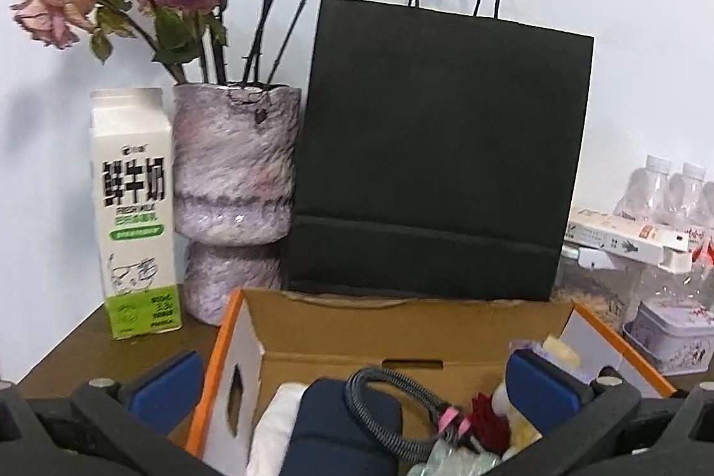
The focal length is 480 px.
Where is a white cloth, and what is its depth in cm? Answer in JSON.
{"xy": [273, 433], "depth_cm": 30.9}
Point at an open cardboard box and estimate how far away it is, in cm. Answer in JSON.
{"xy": [409, 322], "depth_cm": 41.9}
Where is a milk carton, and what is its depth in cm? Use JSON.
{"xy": [133, 221], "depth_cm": 39.2}
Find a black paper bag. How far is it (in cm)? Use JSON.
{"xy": [441, 157], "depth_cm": 40.9}
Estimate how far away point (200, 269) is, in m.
0.45
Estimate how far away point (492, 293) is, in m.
0.44
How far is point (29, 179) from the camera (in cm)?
54.8
